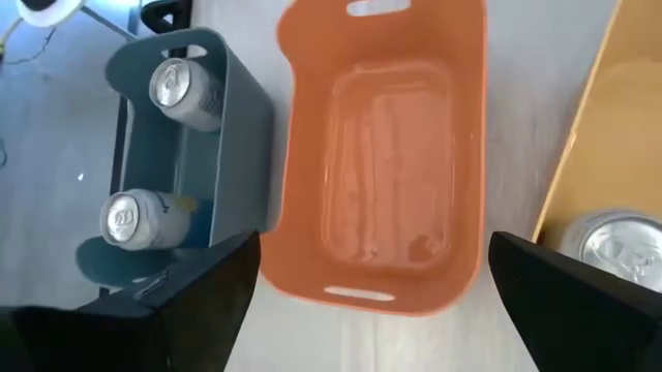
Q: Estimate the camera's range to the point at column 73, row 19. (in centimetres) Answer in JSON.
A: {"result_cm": 189}
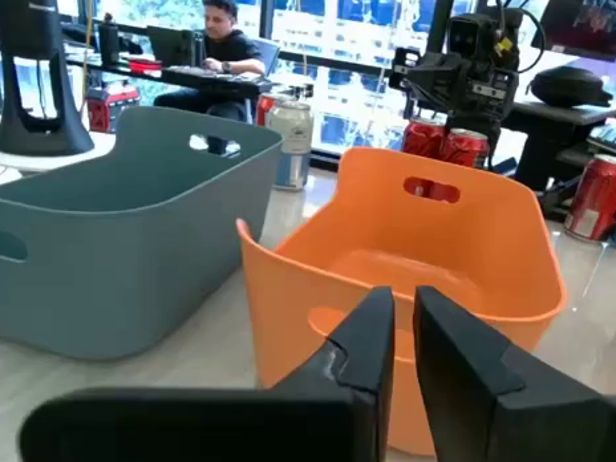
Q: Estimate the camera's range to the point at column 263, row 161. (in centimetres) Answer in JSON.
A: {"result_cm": 38}
